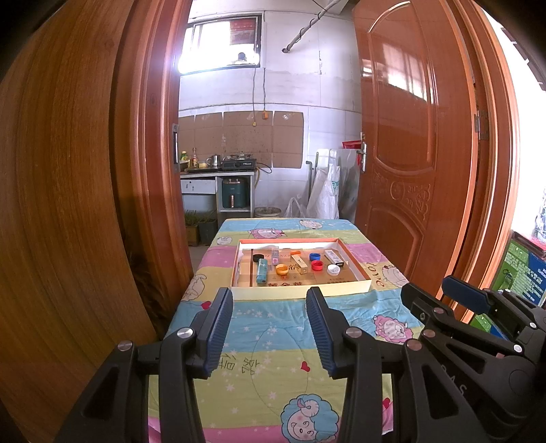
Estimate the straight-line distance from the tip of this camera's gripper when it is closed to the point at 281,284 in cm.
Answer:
33.0

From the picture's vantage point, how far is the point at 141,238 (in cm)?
30.7

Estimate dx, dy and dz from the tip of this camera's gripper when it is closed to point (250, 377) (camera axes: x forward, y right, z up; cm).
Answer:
(11.5, -2.8, -16.1)

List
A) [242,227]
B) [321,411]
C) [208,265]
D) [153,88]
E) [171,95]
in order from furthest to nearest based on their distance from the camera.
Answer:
1. [242,227]
2. [208,265]
3. [171,95]
4. [153,88]
5. [321,411]

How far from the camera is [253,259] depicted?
539 millimetres

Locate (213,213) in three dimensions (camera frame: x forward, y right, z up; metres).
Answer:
(2.140, -0.611, 0.256)

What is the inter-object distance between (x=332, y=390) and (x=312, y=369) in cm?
4.5

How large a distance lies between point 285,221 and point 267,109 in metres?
1.792

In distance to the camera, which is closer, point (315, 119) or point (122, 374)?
point (122, 374)

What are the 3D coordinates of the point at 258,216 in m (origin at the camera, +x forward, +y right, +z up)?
(2.102, -0.124, 0.217)

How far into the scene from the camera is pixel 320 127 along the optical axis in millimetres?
2097

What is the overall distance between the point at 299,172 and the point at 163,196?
6.950ft

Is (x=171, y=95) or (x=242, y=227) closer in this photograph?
(x=171, y=95)

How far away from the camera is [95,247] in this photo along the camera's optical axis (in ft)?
0.582

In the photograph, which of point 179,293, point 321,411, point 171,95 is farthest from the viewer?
point 179,293

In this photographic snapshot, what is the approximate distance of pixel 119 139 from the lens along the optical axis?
23.5 cm

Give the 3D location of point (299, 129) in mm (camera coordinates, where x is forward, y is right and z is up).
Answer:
(2108, 312, 1215)

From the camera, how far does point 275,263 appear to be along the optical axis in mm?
519

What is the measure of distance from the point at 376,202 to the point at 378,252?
56.1 centimetres

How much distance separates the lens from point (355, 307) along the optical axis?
0.377 m

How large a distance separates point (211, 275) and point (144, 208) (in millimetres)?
237

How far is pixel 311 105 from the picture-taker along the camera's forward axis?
6.544 ft

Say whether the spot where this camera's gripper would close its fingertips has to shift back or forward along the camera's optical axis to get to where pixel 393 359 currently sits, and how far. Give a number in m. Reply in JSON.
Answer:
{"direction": "back", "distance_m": 0.067}

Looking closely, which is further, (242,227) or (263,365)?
(242,227)

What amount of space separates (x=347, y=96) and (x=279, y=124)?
91.6cm

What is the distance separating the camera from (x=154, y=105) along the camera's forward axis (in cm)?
25.9

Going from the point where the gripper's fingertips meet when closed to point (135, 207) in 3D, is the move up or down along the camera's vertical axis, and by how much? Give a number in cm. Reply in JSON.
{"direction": "up", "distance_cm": 8.5}
